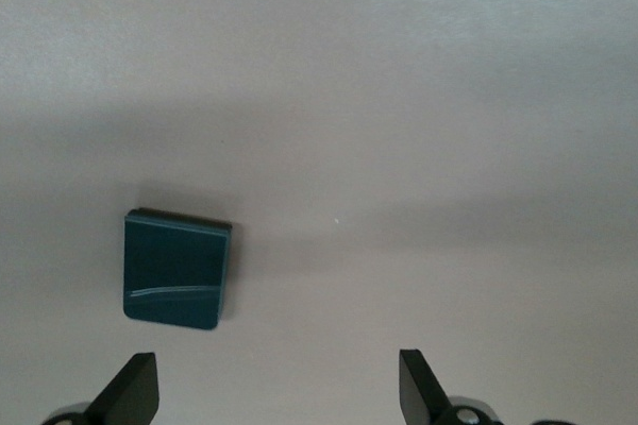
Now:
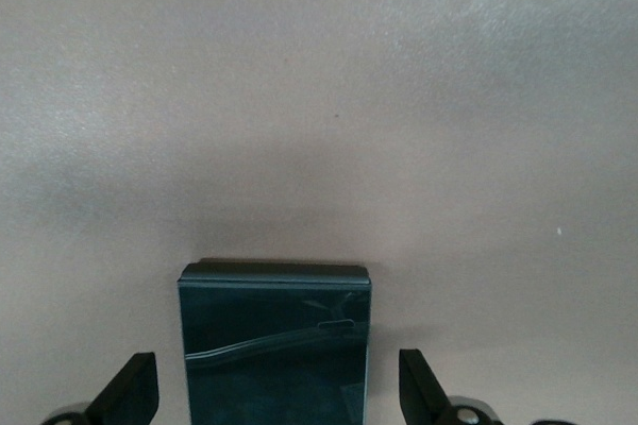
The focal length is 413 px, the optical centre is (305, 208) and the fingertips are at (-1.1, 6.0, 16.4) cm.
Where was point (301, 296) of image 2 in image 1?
[191, 234]
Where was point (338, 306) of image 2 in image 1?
[210, 243]
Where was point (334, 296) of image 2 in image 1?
[209, 237]
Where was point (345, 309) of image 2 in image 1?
[213, 245]
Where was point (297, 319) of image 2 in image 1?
[188, 246]
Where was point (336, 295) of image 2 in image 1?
[211, 237]
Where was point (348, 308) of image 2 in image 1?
[215, 244]
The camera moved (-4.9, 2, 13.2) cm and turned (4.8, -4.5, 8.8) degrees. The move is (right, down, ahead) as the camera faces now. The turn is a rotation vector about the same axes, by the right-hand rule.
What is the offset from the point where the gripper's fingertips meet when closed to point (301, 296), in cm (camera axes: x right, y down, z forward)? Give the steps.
Match in image 1: (191, 234)
Lens distortion: small
With the camera's turn undone = (191, 234) rotated by (-4.8, 4.5, -8.8) degrees = (232, 283)
Disparity in x = 232 - 301 = -69 px
Pixels from centre = 232 - 305 = -73 px
Depth = (focal length × move right - pixels from centre × move ahead) / disparity = (413 × (-4.9) - (-73) × 13.2) / (-69) = (-2023.7 - (-963.6)) / (-69) = -1060.1 / (-69) = 15.4 cm
Right of the camera = (x - centre x) × depth / focal length = (301 - 305) × 15.4 / 413 = -0.1 cm
Down from the camera = (y - centre y) × depth / focal length = (296 - 208) × 15.4 / 413 = 3.3 cm
From the fingertips = (right, down, depth) - fingertips = (-0.1, 3.3, 15.4) - (-1.1, 6.0, 16.4) = (1.0, -2.7, -1.0) cm
Between the fingers? no
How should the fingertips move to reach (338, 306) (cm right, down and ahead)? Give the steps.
Match in image 1: (210, 243)
Lens distortion: small
With the camera's turn undone = (210, 243) rotated by (-4.8, 4.5, -8.8) degrees = (252, 289)
Disparity in x = 252 - 338 = -86 px
Pixels from centre = 252 - 305 = -53 px
Depth = (focal length × move right - pixels from centre × move ahead) / disparity = (413 × (-4.9) - (-53) × 13.2) / (-86) = (-2023.7 - (-699.6)) / (-86) = -1324.1 / (-86) = 15.4 cm
Right of the camera = (x - centre x) × depth / focal length = (338 - 305) × 15.4 / 413 = 1.2 cm
Down from the camera = (y - centre y) × depth / focal length = (306 - 208) × 15.4 / 413 = 3.7 cm
From the fingertips = (right, down, depth) - fingertips = (1.2, 3.7, 15.4) - (-1.1, 6.0, 16.4) = (2.3, -2.3, -1.0) cm
Between the fingers? no
